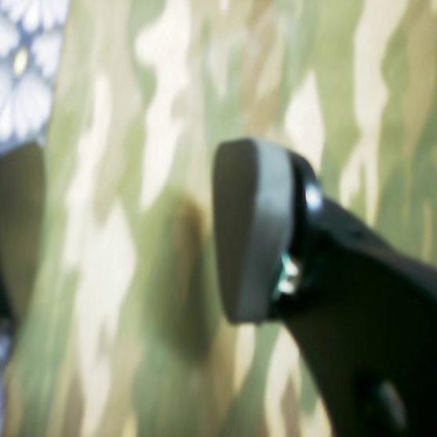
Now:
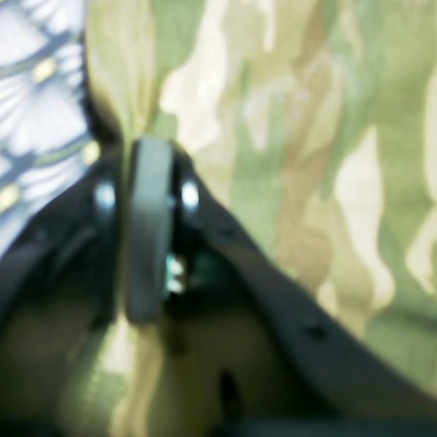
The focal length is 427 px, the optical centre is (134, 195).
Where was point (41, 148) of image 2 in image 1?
[22, 130]
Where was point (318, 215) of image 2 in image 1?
hidden
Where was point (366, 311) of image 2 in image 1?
hidden
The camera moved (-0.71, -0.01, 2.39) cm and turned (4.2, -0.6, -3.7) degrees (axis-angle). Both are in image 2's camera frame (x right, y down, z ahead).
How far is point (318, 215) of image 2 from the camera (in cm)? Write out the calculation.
Match in image 1: hidden, so can't triangulate
Depth by eye ≈ 11.6 cm
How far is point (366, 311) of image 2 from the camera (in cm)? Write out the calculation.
Match in image 1: hidden, so can't triangulate
Depth by eye ≈ 11.4 cm
